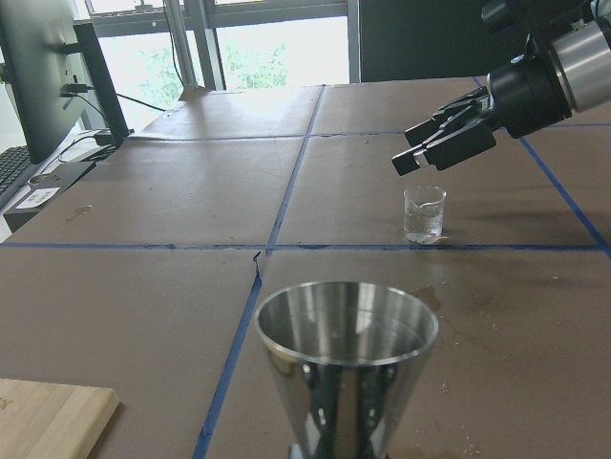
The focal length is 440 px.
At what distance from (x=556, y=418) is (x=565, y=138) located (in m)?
0.60

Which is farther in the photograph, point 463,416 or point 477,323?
point 477,323

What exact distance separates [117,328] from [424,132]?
1.329ft

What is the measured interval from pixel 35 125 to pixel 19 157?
48.7 cm

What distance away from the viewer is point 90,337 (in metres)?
0.46

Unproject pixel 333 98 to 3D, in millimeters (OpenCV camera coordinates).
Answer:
(70, -340, 1127)

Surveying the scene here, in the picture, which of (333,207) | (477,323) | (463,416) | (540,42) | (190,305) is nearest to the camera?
(463,416)

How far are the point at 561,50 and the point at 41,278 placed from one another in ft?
2.03

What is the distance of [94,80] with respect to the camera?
0.98 m

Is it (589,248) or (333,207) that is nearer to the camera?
(589,248)

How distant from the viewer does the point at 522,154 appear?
74.4 centimetres

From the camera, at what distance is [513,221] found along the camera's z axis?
576mm

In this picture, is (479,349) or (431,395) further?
(479,349)

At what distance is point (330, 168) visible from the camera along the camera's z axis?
763 mm

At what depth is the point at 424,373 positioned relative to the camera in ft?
1.27

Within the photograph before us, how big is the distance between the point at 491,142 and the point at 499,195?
0.24 meters

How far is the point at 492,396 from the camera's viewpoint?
1.183 feet

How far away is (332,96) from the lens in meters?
1.14

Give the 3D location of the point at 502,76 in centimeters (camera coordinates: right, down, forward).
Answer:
(18.3, -14.5, 41.3)

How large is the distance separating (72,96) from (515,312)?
977 millimetres

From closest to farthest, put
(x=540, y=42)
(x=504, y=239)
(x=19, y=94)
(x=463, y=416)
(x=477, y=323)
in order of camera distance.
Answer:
1. (x=463, y=416)
2. (x=540, y=42)
3. (x=477, y=323)
4. (x=504, y=239)
5. (x=19, y=94)

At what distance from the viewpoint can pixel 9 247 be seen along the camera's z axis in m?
0.63

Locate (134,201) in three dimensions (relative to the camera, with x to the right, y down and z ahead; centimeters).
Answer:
(-28.0, -5.0, 72.2)
